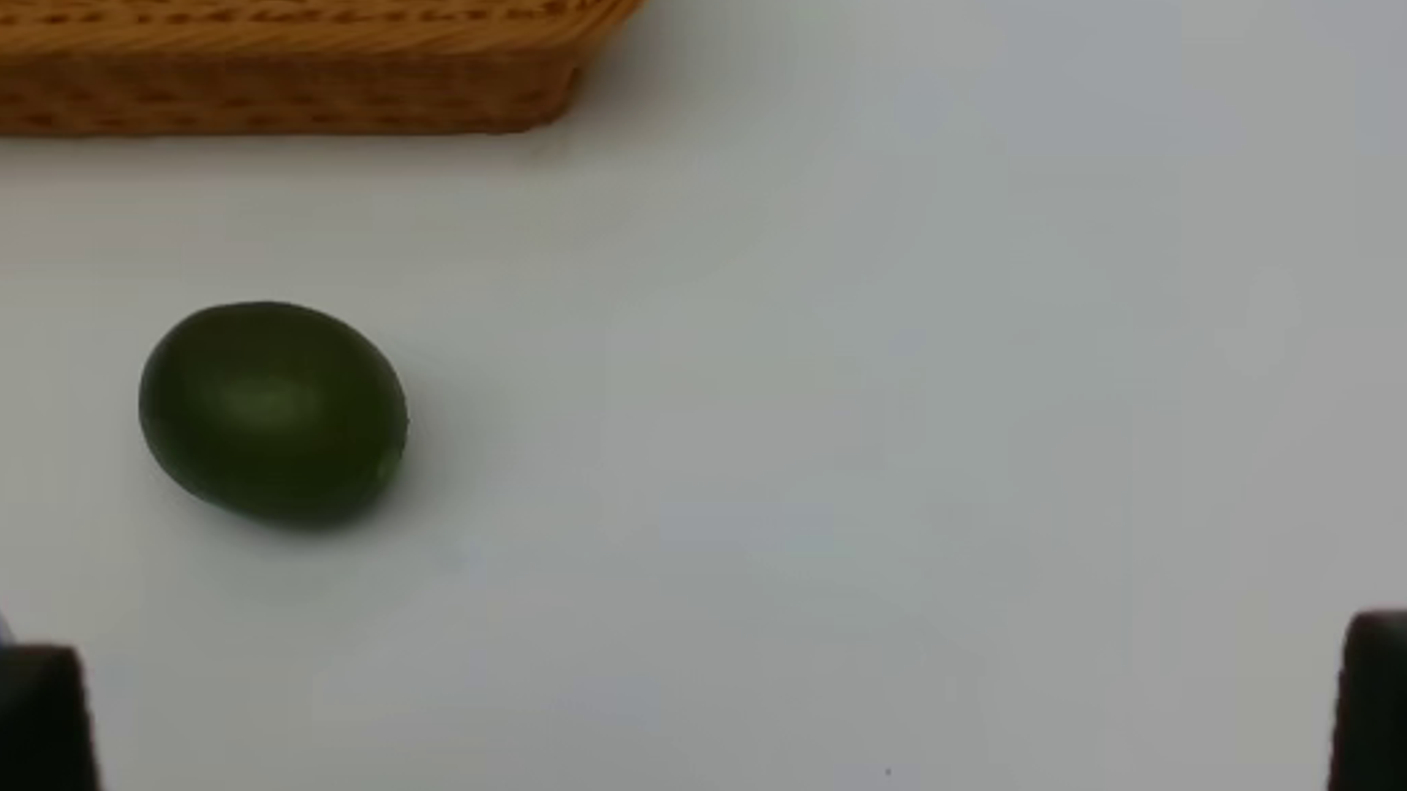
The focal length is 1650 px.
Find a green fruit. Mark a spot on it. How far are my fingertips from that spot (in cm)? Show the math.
Where the fingertips would meet: at (700, 700), depth ≈ 12.0 cm
Green fruit: at (270, 406), depth ≈ 42.7 cm
Forward = object depth - fingertip depth = 42.7 - 12.0 = 30.7 cm
Right of the fingertips ≈ -10.4 cm
Down from the fingertips ≈ 0.0 cm
Total distance = √(forward² + right² + down²) = √(30.7² + (-10.4)² + 0.0²) = 32.4 cm
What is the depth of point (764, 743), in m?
0.414
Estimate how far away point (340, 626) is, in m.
0.438
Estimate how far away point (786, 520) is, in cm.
45.8
